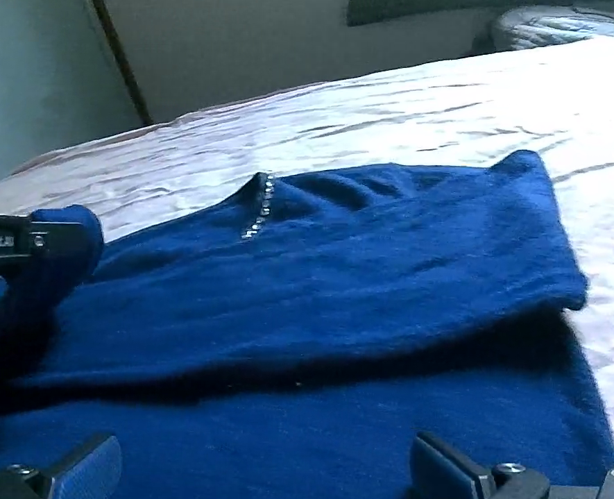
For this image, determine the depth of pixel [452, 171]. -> 13.8 in.
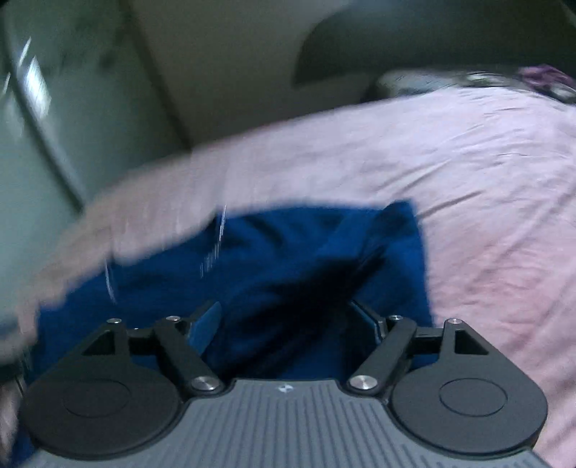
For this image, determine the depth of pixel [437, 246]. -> 8.0 in.
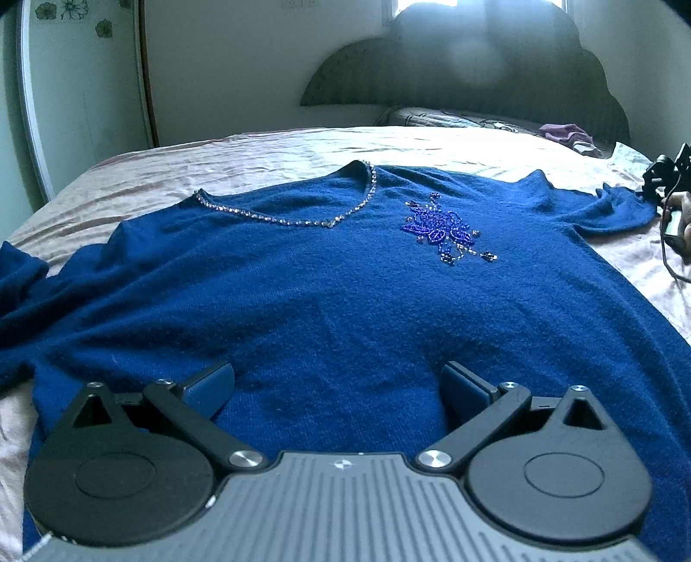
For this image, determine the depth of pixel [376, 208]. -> 10.9 in.
